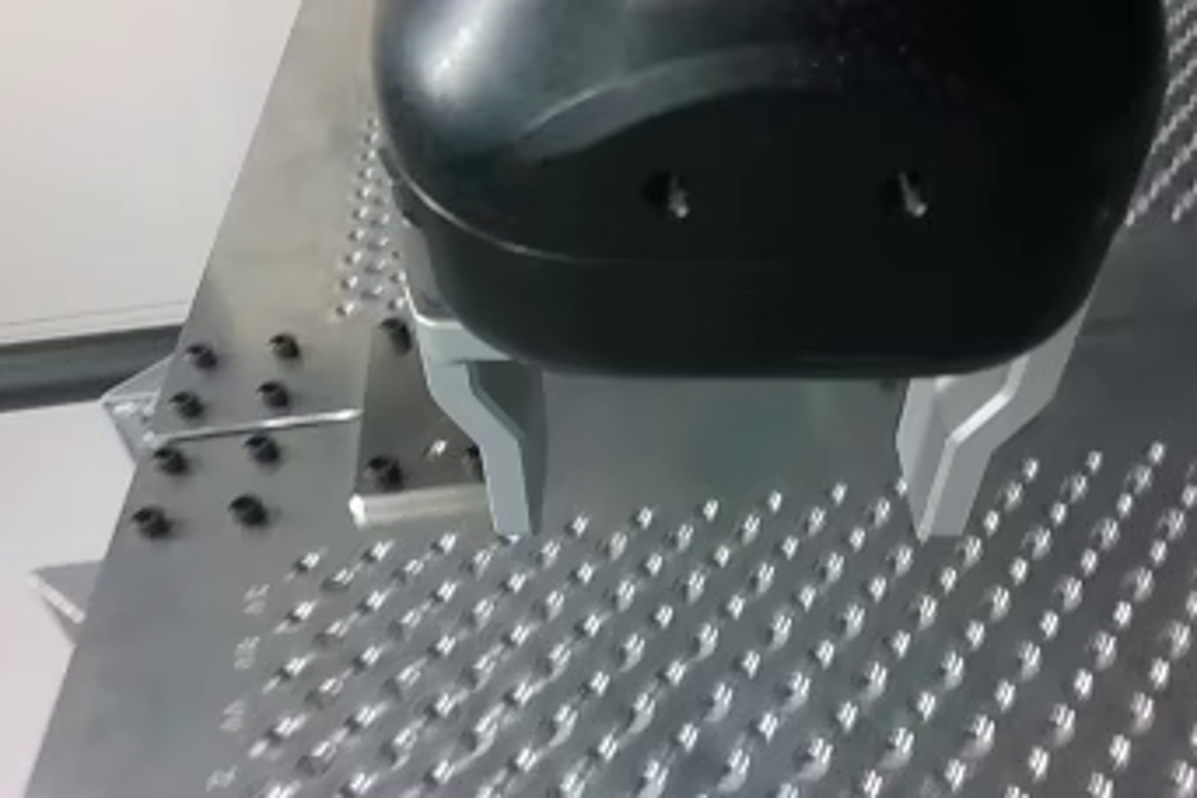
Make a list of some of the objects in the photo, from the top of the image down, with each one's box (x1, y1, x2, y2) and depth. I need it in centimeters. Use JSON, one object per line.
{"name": "metal block", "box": [346, 315, 483, 525], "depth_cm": 34.5}
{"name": "black screw", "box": [150, 444, 189, 476], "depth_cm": 35.0}
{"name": "black screw", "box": [364, 455, 402, 490], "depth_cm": 32.9}
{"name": "black screw", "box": [228, 494, 270, 528], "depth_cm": 32.9}
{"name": "black screw", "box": [130, 508, 172, 539], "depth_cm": 32.7}

